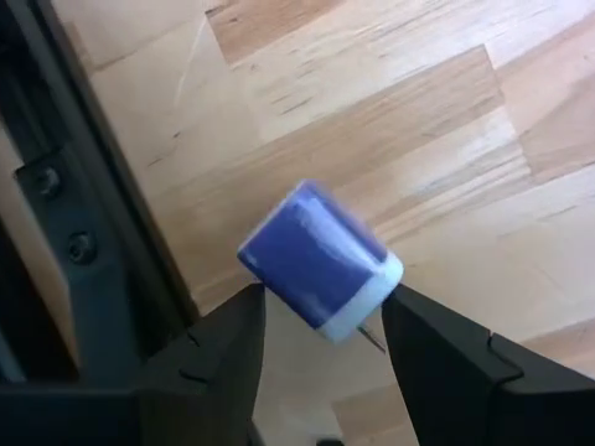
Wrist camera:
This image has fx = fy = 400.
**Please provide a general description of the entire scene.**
A small blue-and-white block is positioned between the two black fingers of a gripper, above a light wooden surface made of joined strips. A dark frame with visible fasteners runs along the left side of the view.

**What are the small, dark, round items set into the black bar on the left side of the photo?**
Screws or bolts

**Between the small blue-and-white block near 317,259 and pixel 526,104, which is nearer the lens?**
the small blue-and-white block near 317,259

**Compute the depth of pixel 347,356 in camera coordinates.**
129 millimetres

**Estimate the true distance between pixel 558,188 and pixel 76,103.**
134 millimetres

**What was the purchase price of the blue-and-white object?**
Its price cannot be determined from the photo.

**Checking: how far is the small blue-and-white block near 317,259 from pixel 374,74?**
58 millimetres

